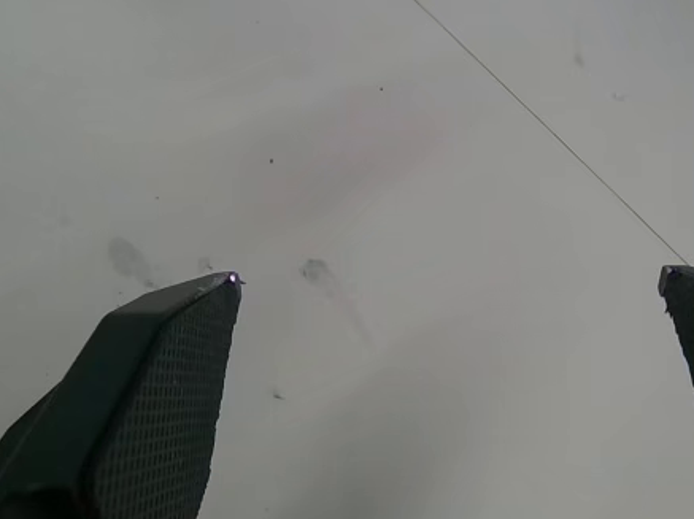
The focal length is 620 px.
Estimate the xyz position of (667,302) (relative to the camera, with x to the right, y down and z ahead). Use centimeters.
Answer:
(5.3, 0.7, 9.9)

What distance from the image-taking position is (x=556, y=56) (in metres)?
0.324

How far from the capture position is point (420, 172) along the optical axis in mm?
233

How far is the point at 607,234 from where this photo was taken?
258 millimetres

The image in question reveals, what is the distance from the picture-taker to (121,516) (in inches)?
2.51

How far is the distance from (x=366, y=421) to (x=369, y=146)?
10.4 cm

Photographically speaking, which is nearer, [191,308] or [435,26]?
[191,308]

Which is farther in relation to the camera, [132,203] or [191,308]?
[132,203]

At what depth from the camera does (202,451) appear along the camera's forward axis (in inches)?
3.43

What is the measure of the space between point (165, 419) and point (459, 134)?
20.7 centimetres

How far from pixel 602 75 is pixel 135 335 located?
32.7 cm

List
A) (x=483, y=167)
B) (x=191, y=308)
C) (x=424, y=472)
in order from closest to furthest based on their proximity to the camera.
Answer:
(x=191, y=308) < (x=424, y=472) < (x=483, y=167)

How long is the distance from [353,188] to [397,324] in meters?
0.052

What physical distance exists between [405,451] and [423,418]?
1.2 centimetres

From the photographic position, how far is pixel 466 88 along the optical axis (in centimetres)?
27.6

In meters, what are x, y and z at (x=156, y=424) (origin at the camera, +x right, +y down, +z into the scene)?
(-0.021, 0.018, 0.071)

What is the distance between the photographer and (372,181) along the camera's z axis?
220 mm

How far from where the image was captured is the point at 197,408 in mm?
86

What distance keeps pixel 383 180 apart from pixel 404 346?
0.213ft

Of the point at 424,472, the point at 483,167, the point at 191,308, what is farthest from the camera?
the point at 483,167

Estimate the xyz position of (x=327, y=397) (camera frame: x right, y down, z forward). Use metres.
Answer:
(-0.005, 0.037, 0.170)

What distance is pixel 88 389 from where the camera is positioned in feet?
0.218

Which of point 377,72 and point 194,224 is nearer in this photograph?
point 194,224
